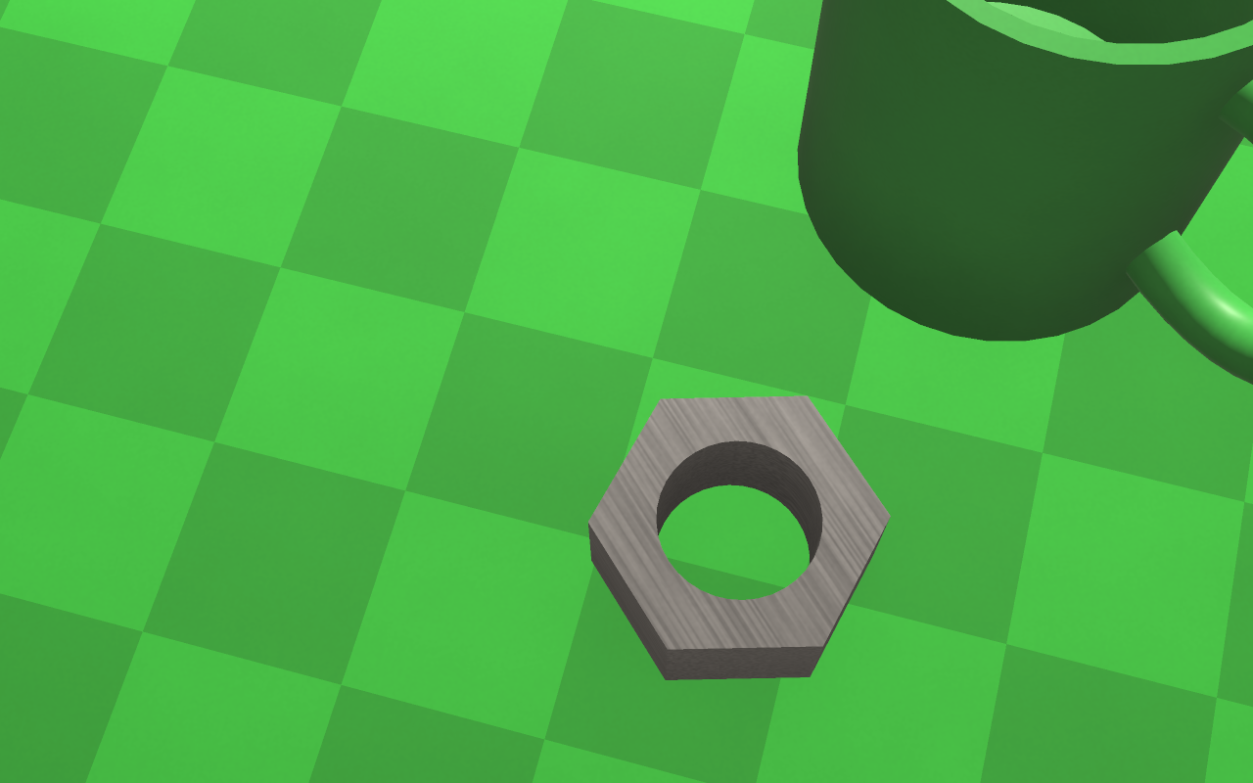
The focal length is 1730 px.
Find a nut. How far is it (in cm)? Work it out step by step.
Position in the image: (765, 462)
Opposite edges: (590, 540), (881, 535)
Apparent span = √((881 - 590)² + (540 - 535)²) = 291 px
Real span ≈ 4.3 cm
Distance = focal length × real span / apparent span = 1730 × 4.3 / 291 = 25.6 cm
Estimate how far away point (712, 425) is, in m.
0.260
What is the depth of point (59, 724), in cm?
26.4
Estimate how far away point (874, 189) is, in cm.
26.2
